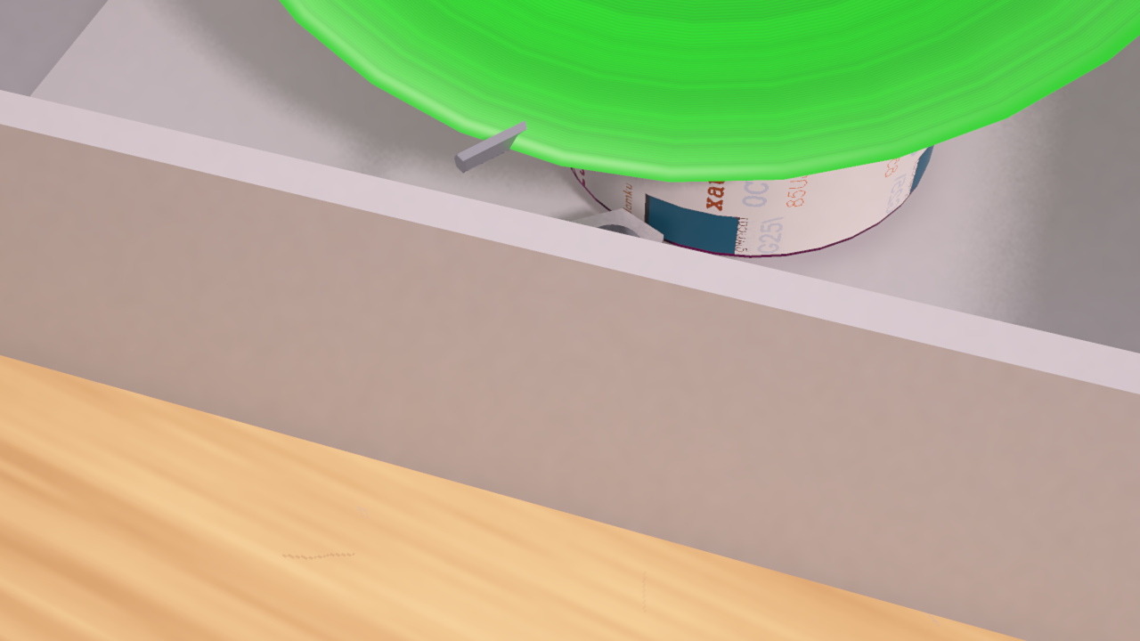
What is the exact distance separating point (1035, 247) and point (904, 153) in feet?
0.204

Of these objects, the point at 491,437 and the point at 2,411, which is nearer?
the point at 491,437

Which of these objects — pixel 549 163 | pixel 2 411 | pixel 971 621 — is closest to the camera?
pixel 971 621

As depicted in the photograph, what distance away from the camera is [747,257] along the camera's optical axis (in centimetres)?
27.2

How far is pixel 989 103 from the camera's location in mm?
232

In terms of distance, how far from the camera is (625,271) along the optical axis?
183mm

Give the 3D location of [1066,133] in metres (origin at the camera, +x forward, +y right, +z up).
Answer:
(0.298, 0.113, 0.042)

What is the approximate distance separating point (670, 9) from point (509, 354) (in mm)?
90

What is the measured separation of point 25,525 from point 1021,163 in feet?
0.723

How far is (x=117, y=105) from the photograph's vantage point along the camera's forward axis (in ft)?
1.015

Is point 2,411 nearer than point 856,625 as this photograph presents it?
No

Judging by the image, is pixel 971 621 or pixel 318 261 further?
pixel 971 621

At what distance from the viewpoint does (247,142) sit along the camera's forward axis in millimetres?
301

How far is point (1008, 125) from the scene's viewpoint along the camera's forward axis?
300 millimetres

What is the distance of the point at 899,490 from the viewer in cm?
20.4

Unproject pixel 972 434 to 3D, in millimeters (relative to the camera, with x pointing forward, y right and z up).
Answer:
(187, 57, -16)

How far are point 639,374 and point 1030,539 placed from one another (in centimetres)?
6.6

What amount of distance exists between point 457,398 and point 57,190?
0.074 meters

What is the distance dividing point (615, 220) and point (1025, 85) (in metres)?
0.084

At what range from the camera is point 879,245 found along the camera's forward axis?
10.98 inches

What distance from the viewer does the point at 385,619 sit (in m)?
0.233

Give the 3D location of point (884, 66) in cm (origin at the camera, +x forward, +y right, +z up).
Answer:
(24.4, 5.8, 4.7)

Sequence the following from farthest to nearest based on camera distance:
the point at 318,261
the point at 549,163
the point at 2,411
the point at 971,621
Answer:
1. the point at 549,163
2. the point at 2,411
3. the point at 971,621
4. the point at 318,261
